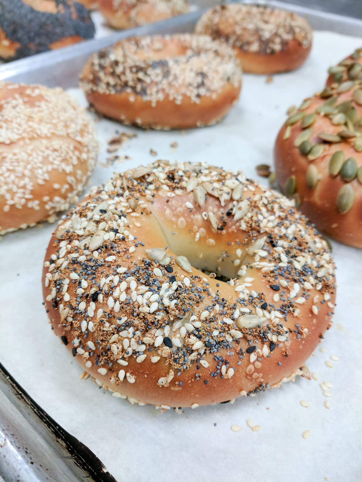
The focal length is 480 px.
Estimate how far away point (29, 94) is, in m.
0.241
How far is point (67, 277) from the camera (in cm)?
17.6
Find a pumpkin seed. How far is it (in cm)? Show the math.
Position in the image: (345, 198)
Endpoints: (342, 213), (348, 184)
Apparent size = √((348 - 342)² + (213 - 184)²) = 30 px
Real size ≈ 1.3 cm
Depth = focal length × real size / apparent size = 480 × 1.3 / 30 = 20.8 cm
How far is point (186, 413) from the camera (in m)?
0.175
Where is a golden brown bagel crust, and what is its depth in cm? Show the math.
Position in the image: (180, 301)
Endpoints: (45, 272), (334, 298)
Apparent size = √((334 - 45)² + (298 - 272)²) = 290 px
Real size ≈ 10.6 cm
Depth = focal length × real size / apparent size = 480 × 10.6 / 290 = 17.5 cm
